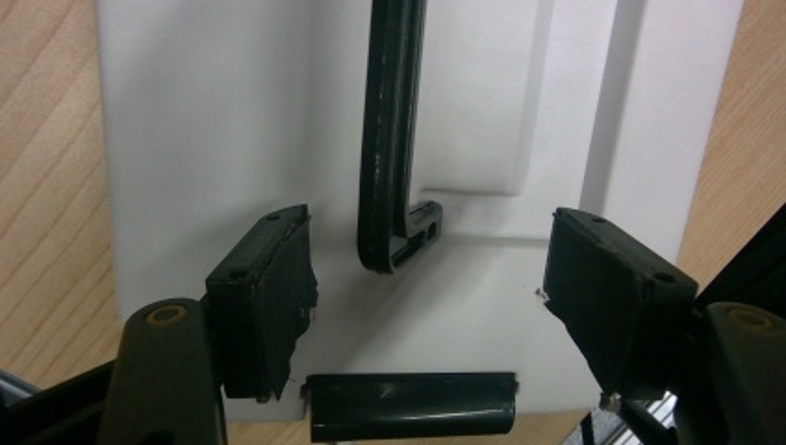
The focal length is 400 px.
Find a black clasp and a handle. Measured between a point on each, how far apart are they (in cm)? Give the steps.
Black clasp: pixel (414, 406), depth ≈ 13.0 cm
Handle: pixel (386, 158), depth ≈ 7.1 cm
Difference in the image plane ≈ 7.1 cm
Depth difference = 13.0 - 7.1 = 5.9 cm
Distance = √(difference in the image plane² + depth difference²) = √(7.1² + 5.9²) = 9.2 cm
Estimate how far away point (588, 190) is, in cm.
12.8
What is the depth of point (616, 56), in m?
0.119
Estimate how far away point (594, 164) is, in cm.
12.6
